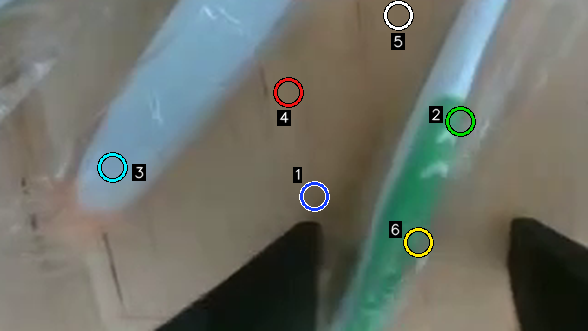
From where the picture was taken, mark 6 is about 93 millimeters away.
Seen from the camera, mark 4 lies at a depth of 87 millimeters.
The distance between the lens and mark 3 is 95 millimeters.
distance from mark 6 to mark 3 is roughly 49 millimeters
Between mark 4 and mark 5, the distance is 19 millimeters.
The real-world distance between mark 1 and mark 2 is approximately 25 millimeters.
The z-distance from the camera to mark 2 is 87 millimeters.
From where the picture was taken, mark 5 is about 82 millimeters away.
